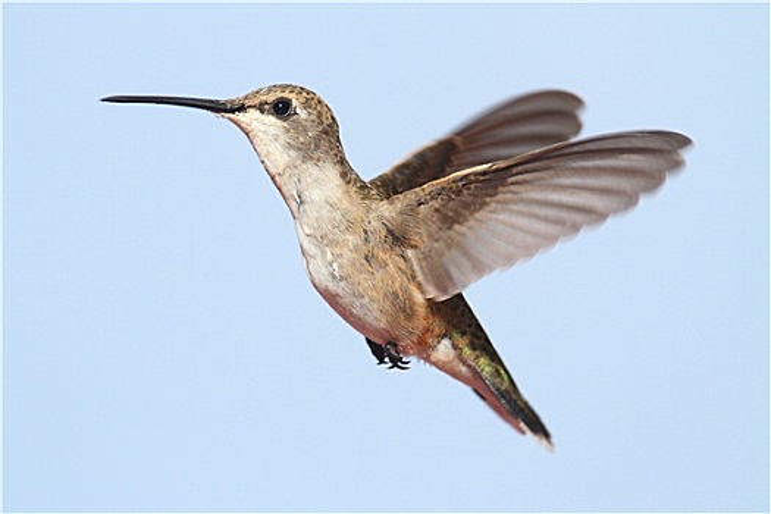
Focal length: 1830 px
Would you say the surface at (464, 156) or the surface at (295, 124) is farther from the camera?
The surface at (464, 156)
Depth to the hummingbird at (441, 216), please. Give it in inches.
About 10.2 inches
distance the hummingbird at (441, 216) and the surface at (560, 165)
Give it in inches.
About 0.8 inches
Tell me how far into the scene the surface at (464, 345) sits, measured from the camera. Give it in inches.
About 10.9 inches
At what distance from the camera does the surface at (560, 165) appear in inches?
About 9.7 inches
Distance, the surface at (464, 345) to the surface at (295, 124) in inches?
About 1.8 inches
